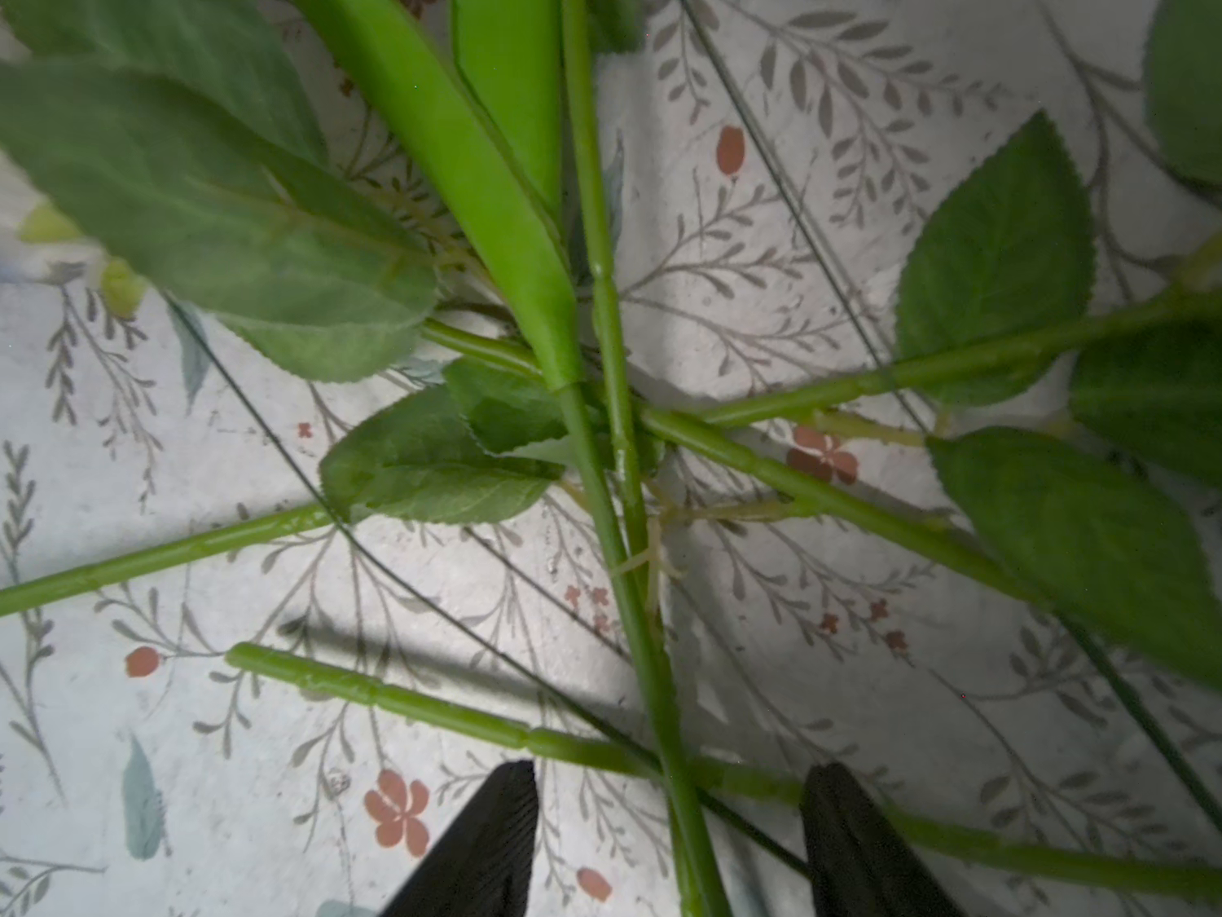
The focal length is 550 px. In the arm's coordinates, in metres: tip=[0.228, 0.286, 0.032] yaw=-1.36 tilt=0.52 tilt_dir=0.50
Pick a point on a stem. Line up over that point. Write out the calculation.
Stem: pixel (522, 735)
Where the gripper would land: (690, 752)
Offset right in the image ≈ -0.038 m
Offset up in the image ≈ -0.001 m
Image right, in the arm's axes = (cos(yaw), sin(yaw)) = (cos(-1.36), sin(-1.36)) = (0.209, -0.978)
Image up, in the arm's axes = (-sin(yaw), cos(yaw)) = (0.978, 0.209)
Move = offset right × image right + offset up × image up = -0.038 × (0.209, -0.978) + (-0.001) × (0.978, 0.209) = (-0.009, 0.037) m
New position = tip + move = (0.228, 0.286) + (-0.009, 0.037) = (0.219, 0.323) m
Length of the move = √((-0.009)² + 0.037²) = 0.038 m
Lined up before moving (within 0.02 m)? 0.038 ≥ 0.02, so no
